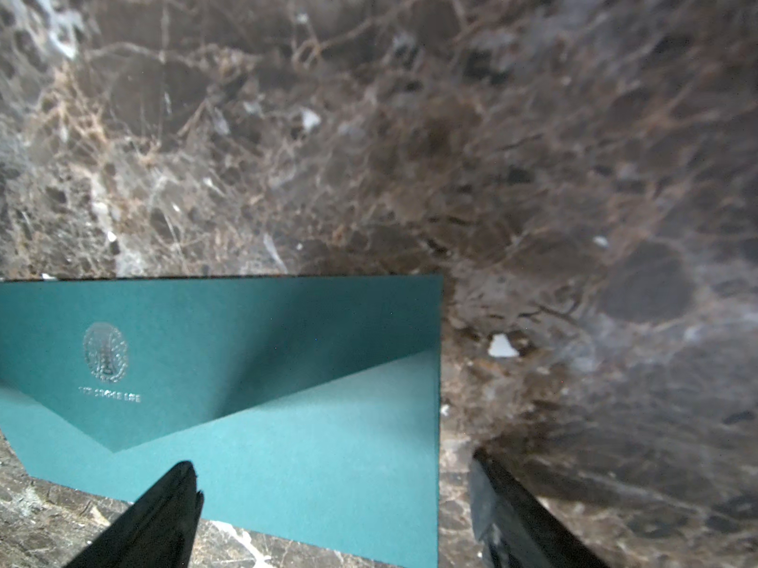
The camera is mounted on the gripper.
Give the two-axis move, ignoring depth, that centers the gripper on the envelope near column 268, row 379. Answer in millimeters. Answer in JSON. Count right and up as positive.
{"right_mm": -21, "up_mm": 20}
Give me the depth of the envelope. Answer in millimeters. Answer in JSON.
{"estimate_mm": 100}
